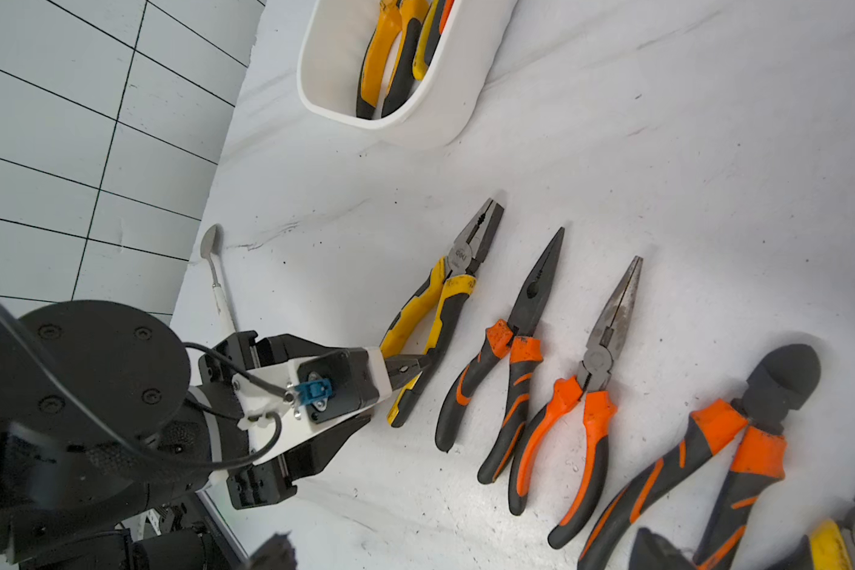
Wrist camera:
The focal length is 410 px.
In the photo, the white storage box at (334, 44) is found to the left of the gripper.
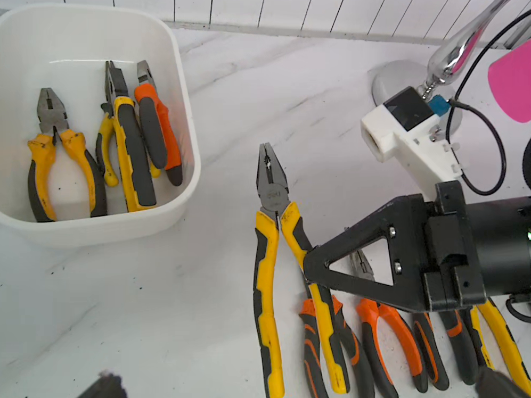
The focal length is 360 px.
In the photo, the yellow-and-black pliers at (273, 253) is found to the left of the gripper.
